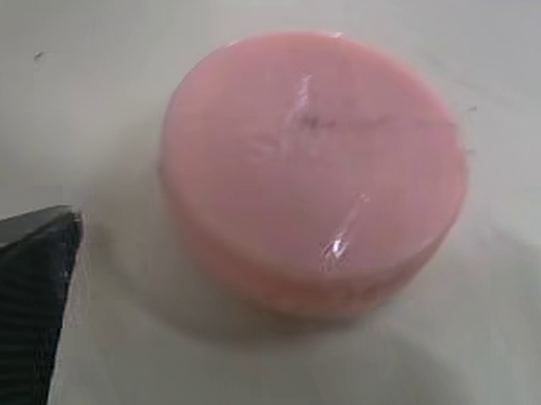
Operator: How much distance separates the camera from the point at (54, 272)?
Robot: 0.087m
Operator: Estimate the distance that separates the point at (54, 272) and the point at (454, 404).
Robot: 0.066m
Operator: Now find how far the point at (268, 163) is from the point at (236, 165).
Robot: 0.005m
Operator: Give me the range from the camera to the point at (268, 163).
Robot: 0.099m
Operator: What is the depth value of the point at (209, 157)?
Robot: 0.099m
